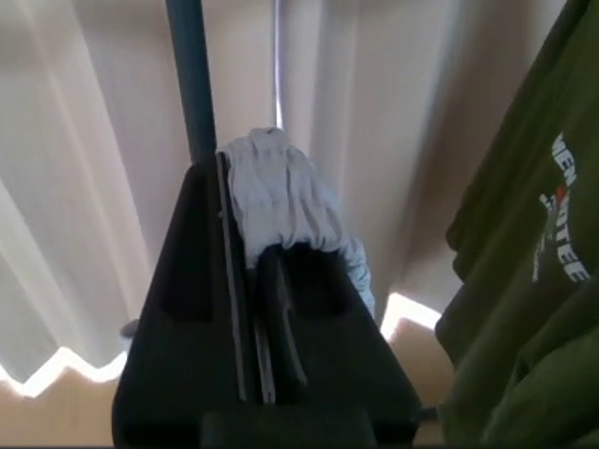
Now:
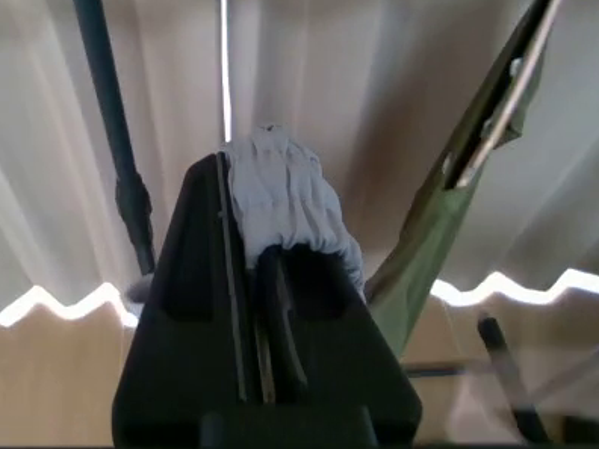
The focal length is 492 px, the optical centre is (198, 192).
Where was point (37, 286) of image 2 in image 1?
[63, 348]
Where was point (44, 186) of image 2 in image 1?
[71, 234]
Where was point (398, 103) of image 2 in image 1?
[468, 95]
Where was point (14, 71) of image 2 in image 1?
[36, 103]
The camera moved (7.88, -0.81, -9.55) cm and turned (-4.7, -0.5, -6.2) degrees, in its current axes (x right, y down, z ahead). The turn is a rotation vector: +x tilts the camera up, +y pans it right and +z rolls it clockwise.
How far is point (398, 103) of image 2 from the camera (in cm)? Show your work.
Same point in image 1: (468, 95)
Lens distortion: small
With the camera's turn undone = (468, 95) rotated by (4.7, 0.5, 6.2) degrees = (490, 83)
Disparity in x = 490 - 398 = 92 px
Pixels from centre = 490 - 198 = 292 px
Depth = (focal length * move right - pixels from centre * move ahead) / disparity = (492 * 7.88 - 292 * (-9.55)) / 92 = (3876.96 - (-2788.6)) / 92 = 6665.56 / 92 = 72.5 cm
